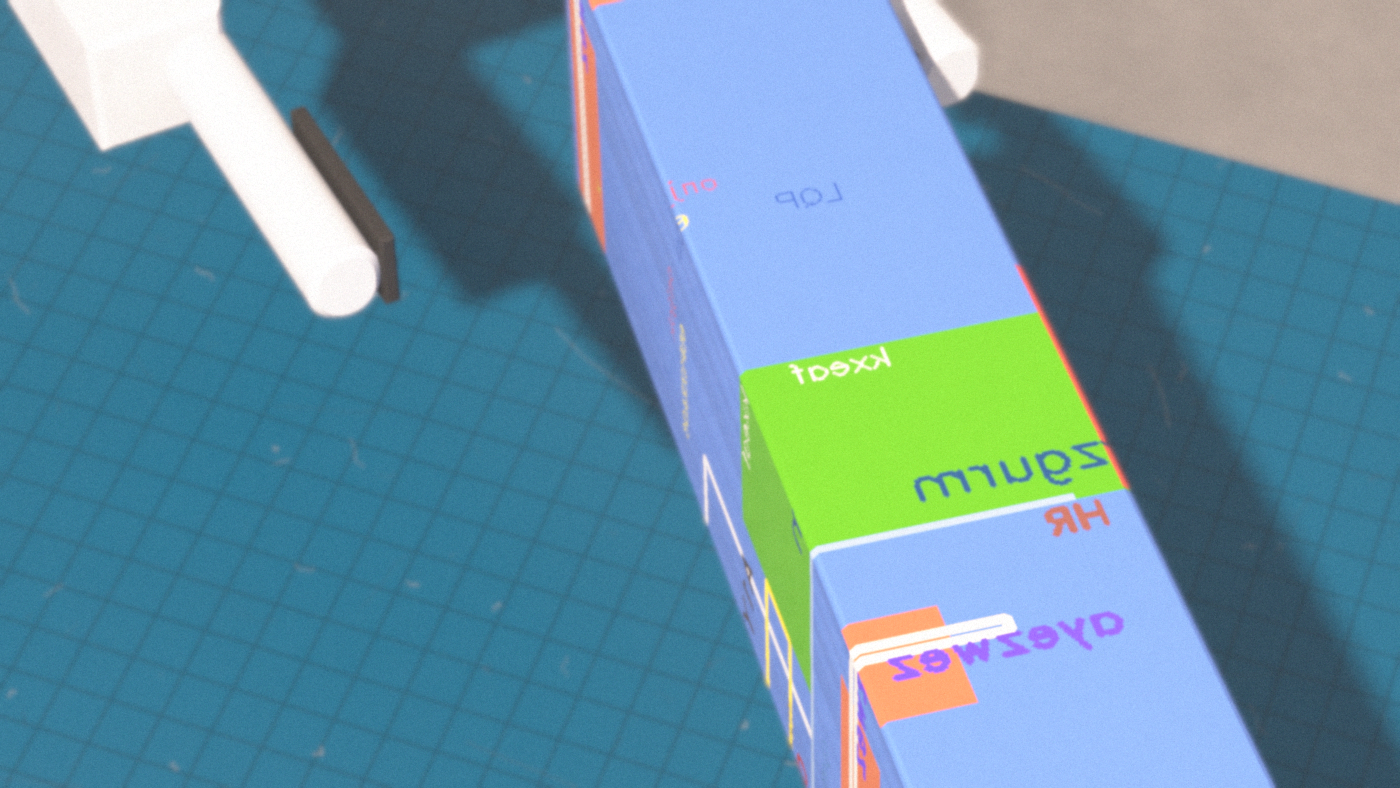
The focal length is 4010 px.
Check the photo: how much farther is the surface at (97, 62) than the surface at (1056, 439), in cm? Reply in plain English.
Answer: Just about 8.4 cm.
please estimate depth for the surface at (987, 156)
(Unit: cm) Reply in plain English.
Answer: Depth: 84.4 cm.
Report the depth value at the surface at (1002, 203). (Unit: cm) Reply in plain English.
Answer: Depth: 83.6 cm.
Looking at this photo, is the surface at (415, 771) or the surface at (853, 531) farther from where the picture was taken? Reply in plain English.
Answer: The surface at (415, 771) is the more distant one.
